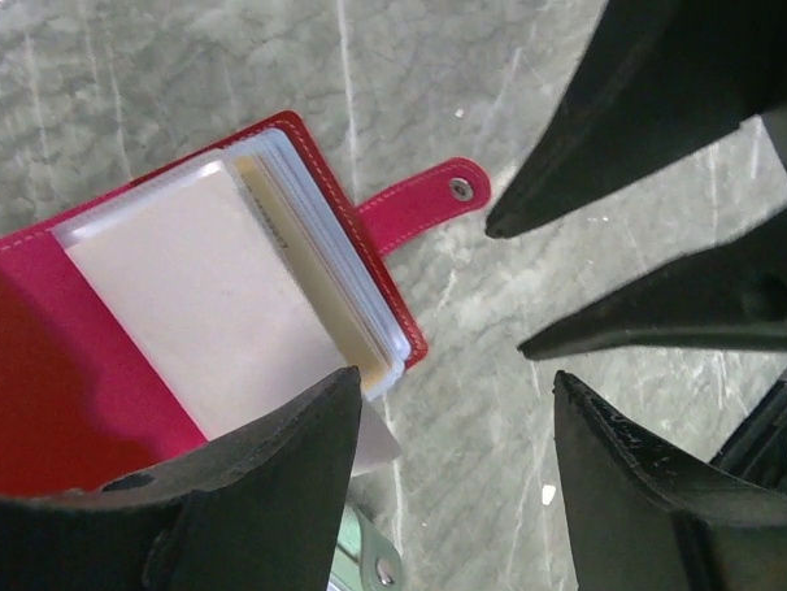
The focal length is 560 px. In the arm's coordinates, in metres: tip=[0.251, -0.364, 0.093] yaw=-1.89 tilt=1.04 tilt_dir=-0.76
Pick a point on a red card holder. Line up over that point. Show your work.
Red card holder: at (57, 414)
Where the gripper would land: (368, 365)
Error right in the image ≈ -0.087 m
Error up in the image ≈ -0.010 m
Image right, in the arm's axes = (cos(yaw), sin(yaw)) = (cos(-1.89), sin(-1.89)) = (-0.314, -0.949)
Image up, in the arm's axes = (-sin(yaw), cos(yaw)) = (0.949, -0.314)
Move = error right × image right + error up × image up = -0.087 × (-0.314, -0.949) + (-0.010) × (0.949, -0.314) = (0.018, 0.086) m
Target = tip + move = (0.251, -0.364) + (0.018, 0.086) = (0.269, -0.278) m
Length of the move = √(0.018² + 0.086²) = 0.088 m
Already lined up (within 0.02 m)? 0.088 ≥ 0.02, so no
